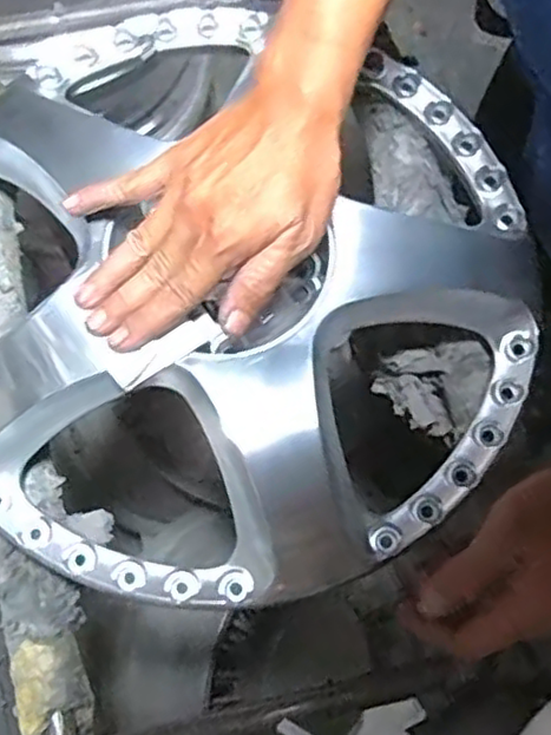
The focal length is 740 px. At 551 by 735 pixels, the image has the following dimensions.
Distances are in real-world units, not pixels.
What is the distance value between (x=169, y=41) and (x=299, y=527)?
0.366 meters

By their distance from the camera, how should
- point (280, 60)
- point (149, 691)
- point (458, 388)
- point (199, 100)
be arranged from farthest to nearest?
point (199, 100) → point (149, 691) → point (458, 388) → point (280, 60)

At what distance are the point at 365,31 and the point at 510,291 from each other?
0.187 meters

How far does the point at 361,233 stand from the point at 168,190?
0.409ft

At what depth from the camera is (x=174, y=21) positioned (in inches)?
21.50

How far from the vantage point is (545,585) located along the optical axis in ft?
1.280

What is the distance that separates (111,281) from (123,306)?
1.9cm

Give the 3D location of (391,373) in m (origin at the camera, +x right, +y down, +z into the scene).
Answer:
(0.084, 0.004, 0.537)

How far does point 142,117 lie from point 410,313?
70.8 cm

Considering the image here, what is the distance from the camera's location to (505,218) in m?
0.514

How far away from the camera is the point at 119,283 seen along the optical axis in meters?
0.432

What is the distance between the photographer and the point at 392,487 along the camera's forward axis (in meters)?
0.783

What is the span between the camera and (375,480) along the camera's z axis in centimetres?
79.0

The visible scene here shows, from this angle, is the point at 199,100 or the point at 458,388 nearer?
the point at 458,388

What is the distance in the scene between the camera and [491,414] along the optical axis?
473 mm

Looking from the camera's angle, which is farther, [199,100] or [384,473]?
[199,100]

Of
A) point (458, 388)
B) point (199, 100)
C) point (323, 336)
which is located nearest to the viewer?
point (323, 336)

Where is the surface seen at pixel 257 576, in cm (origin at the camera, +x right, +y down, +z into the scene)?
(-1.0, 12.2, 43.1)

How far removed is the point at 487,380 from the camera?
487mm

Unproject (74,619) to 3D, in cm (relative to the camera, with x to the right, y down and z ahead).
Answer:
(-12.6, 15.8, 45.6)

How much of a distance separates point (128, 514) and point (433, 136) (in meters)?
0.555

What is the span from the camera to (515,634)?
390 millimetres

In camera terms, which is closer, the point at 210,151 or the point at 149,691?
the point at 210,151
